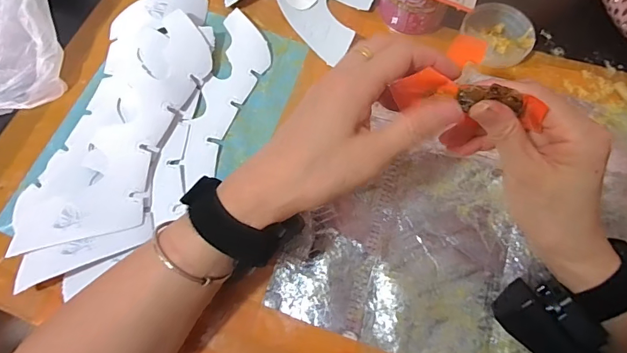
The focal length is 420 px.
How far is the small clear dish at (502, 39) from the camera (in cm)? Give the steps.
Endpoints: (478, 4), (520, 63)
Actual size ≈ 6.7 cm
Apparent size = √((520 − 478)² + (63 − 4)²) = 72 px
Depth = focal length × actual size ÷ apparent size = 420 × 6.7 ÷ 72 = 39.1 cm
